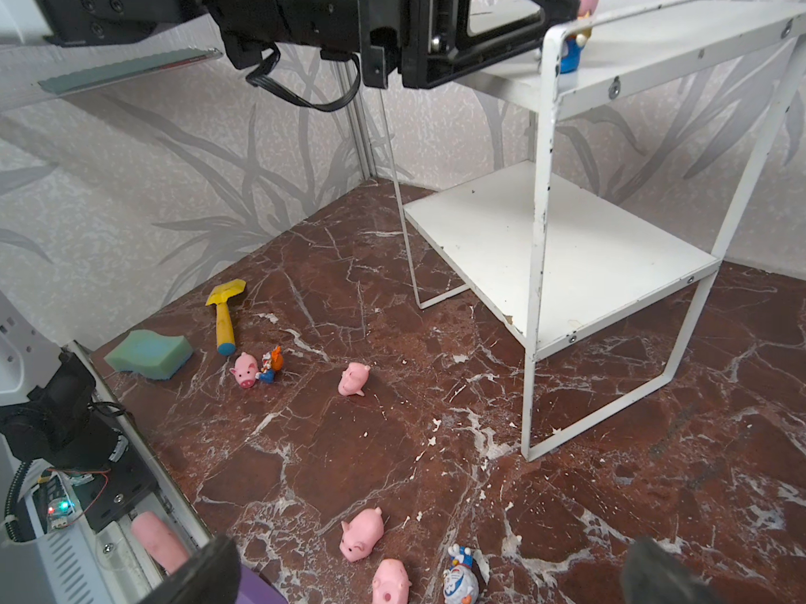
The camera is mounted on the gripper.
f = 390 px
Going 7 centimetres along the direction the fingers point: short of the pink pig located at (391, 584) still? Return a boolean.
True

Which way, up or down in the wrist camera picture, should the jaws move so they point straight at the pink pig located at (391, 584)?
Down.

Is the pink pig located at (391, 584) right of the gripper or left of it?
Left.

